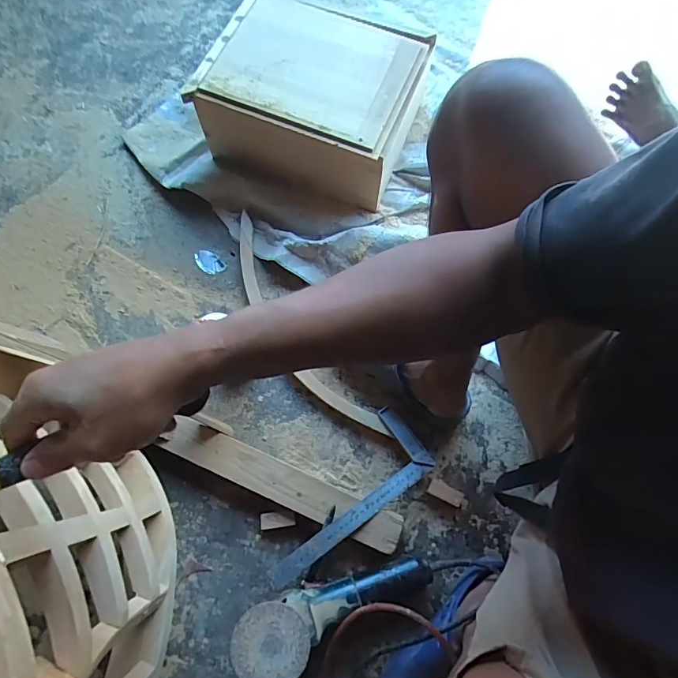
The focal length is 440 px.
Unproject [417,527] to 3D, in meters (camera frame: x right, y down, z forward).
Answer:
(0.122, 0.297, 0.685)

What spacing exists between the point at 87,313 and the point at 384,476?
0.594m

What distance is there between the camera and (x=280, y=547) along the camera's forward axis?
2.212 feet

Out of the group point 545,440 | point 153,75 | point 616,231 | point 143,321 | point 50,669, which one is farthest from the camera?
point 153,75

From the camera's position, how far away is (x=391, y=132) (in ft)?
2.423

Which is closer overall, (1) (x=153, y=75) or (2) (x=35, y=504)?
(2) (x=35, y=504)

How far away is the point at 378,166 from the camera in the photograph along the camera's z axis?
2.429 feet

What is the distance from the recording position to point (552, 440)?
1.610 feet

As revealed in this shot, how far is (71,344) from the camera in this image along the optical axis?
2.501 ft

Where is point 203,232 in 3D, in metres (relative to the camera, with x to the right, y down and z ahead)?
(-0.257, -0.201, 0.832)

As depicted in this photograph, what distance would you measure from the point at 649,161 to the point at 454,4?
1.046m

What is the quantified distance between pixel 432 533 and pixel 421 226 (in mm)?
531

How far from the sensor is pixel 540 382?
0.487 m

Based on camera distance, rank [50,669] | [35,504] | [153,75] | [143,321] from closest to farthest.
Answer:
[50,669]
[35,504]
[143,321]
[153,75]

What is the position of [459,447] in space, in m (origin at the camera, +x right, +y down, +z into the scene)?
(0.200, 0.180, 0.725)

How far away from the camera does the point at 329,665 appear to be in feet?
2.026

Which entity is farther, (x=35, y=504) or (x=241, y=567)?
(x=241, y=567)

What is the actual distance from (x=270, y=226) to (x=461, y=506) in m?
0.590

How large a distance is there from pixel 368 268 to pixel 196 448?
1.645 ft

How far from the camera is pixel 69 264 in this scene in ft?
2.661

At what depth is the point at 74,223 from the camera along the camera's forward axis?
0.840 meters

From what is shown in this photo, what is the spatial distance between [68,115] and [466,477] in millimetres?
1055

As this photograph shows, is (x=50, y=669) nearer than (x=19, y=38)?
Yes
